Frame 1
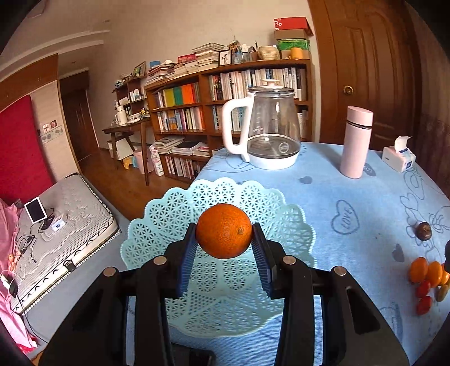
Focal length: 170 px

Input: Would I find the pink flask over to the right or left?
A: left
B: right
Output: B
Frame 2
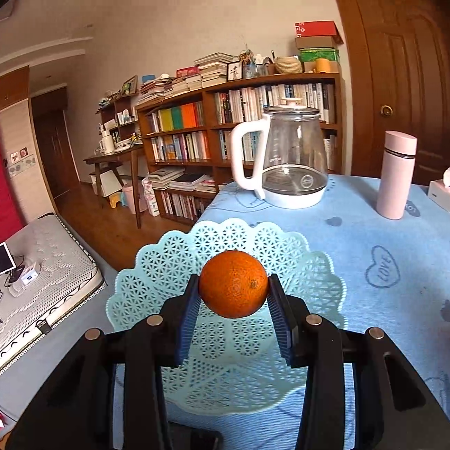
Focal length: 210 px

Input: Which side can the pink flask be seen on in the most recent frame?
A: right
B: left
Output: A
